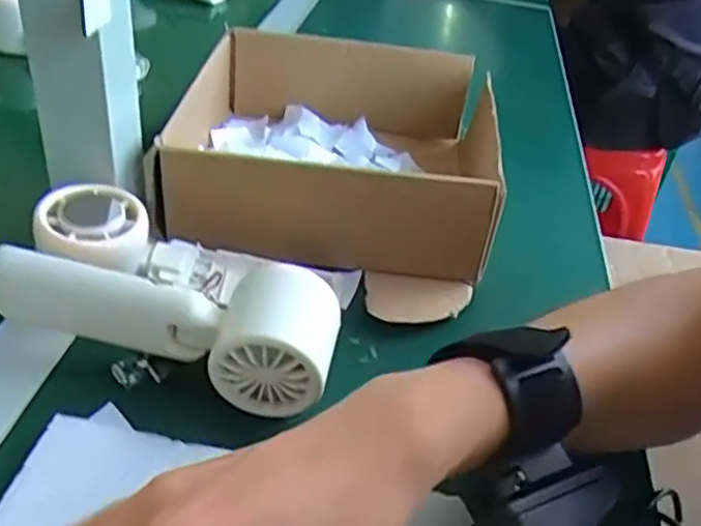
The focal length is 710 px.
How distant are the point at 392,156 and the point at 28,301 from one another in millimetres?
295

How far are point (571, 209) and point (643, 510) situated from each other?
465 mm

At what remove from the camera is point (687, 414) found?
32.9 centimetres

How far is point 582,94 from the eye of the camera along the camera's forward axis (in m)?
1.244

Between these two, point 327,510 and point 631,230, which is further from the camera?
point 631,230

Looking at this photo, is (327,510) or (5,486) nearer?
(327,510)

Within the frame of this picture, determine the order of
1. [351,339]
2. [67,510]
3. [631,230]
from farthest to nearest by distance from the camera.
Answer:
[631,230] → [351,339] → [67,510]

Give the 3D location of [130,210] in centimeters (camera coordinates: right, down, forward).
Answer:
(-11.8, -2.8, 38.3)

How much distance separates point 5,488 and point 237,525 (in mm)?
135

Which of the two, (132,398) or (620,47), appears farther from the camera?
(620,47)

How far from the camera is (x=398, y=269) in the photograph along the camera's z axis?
1.432 ft

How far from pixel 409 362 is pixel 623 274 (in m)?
1.014

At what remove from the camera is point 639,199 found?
1445mm

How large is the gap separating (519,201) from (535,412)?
1.692 feet

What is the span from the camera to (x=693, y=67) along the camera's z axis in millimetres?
1191

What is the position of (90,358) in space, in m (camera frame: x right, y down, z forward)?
(-0.129, 0.048, 0.353)

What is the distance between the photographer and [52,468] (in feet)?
0.976

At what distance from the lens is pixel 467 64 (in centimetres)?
54.9

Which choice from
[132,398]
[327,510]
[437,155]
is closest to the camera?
[327,510]

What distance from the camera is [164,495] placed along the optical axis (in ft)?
0.713

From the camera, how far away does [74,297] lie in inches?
13.19

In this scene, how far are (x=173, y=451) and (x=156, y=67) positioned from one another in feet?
2.451

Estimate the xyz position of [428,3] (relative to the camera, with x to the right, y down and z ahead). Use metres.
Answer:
(0.115, -0.383, 1.049)
